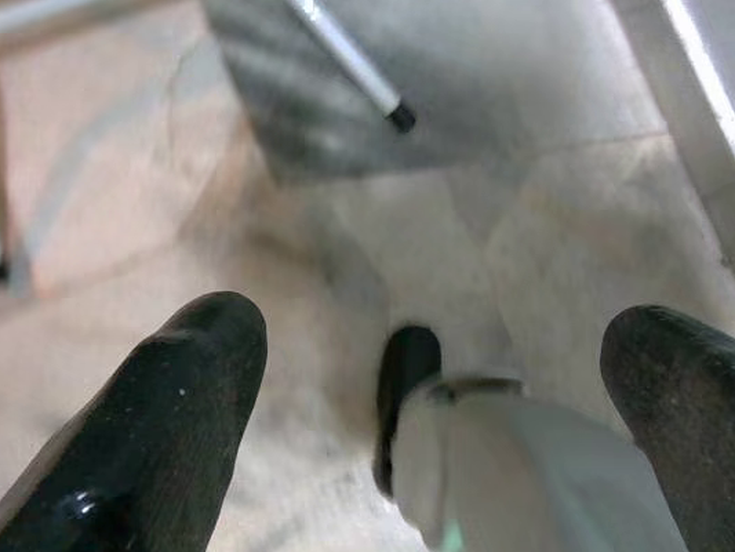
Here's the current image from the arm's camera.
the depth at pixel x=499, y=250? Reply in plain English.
The depth of pixel x=499, y=250 is 25.1 in.
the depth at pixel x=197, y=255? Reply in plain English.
The depth of pixel x=197, y=255 is 25.1 in.
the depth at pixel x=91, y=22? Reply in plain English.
The depth of pixel x=91, y=22 is 25.3 in.
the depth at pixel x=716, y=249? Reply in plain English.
The depth of pixel x=716, y=249 is 24.7 in.
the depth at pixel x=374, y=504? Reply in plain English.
The depth of pixel x=374, y=504 is 24.4 in.
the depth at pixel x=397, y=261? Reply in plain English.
The depth of pixel x=397, y=261 is 25.1 in.
